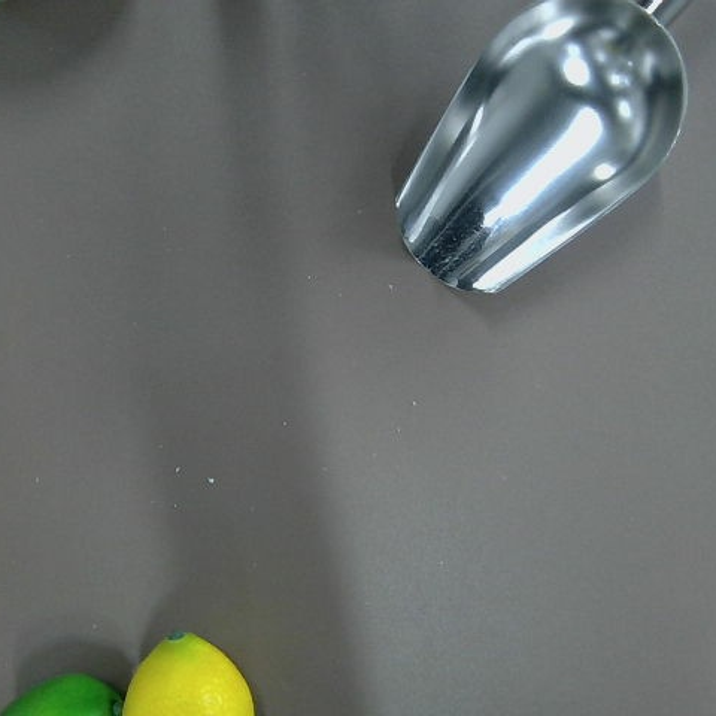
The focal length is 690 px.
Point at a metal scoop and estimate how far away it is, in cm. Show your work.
Pixel: (566, 115)
Endpoints: (467, 76), (636, 189)
Size in pixels = sqrt((636 - 467)^2 + (189 - 76)^2) = 203 px
Actual size: about 9.8 cm
Distance from the camera = focal length * actual size / size in pixels = 690 * 9.8 / 203 = 33.3 cm
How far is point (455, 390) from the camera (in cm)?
36.8
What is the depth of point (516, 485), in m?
0.368
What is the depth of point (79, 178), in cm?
37.8
